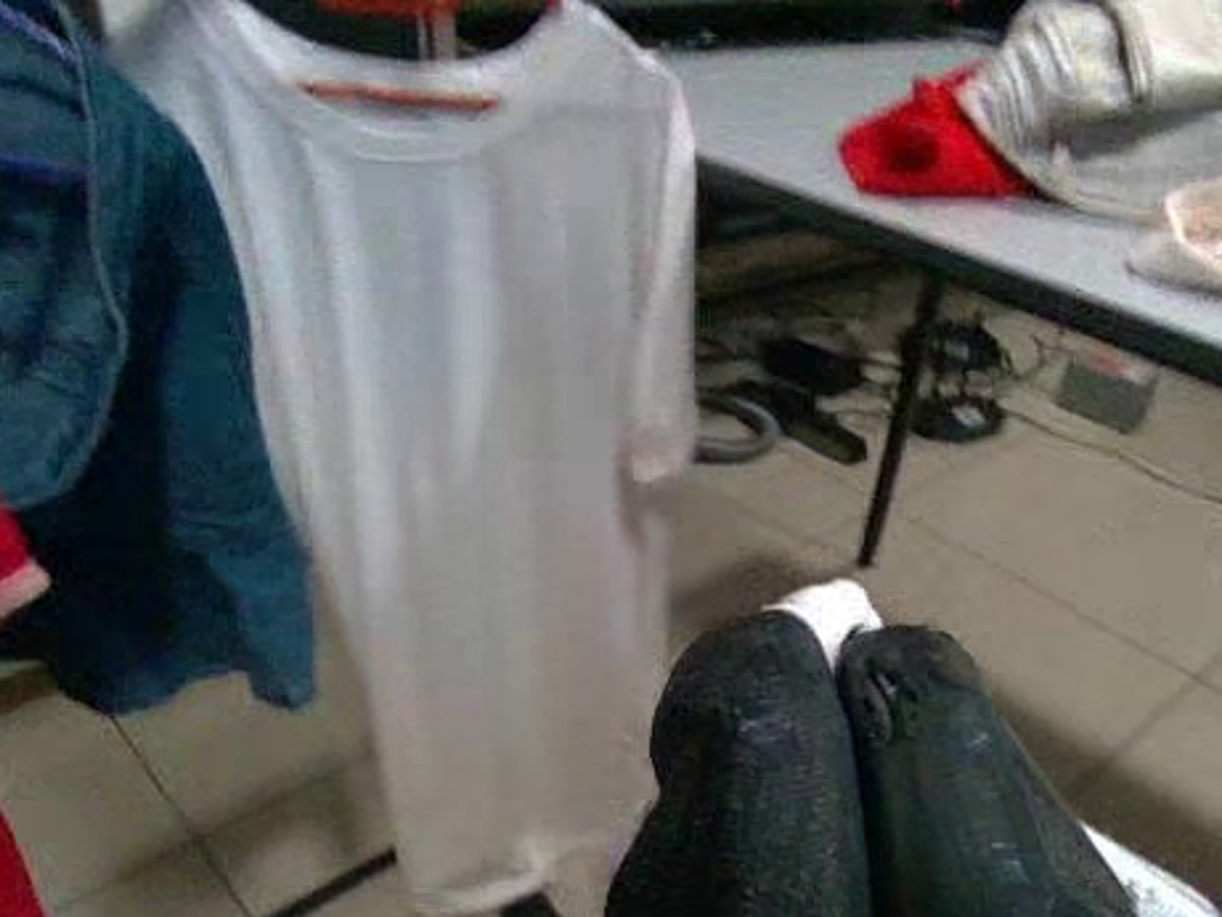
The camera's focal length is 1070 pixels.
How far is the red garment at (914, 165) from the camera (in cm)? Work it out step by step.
Actual span ~ 8.5 cm
Edges: (866, 190), (980, 133)
Span in pixels = sqrt((980 - 866)**2 + (190 - 133)**2) = 127 px
Distance from the camera = focal length * actual span / span in pixels = 1070 * 8.5 / 127 = 71.6 cm
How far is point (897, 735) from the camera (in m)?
0.075
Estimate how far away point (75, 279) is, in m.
0.448
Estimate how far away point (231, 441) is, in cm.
53.2
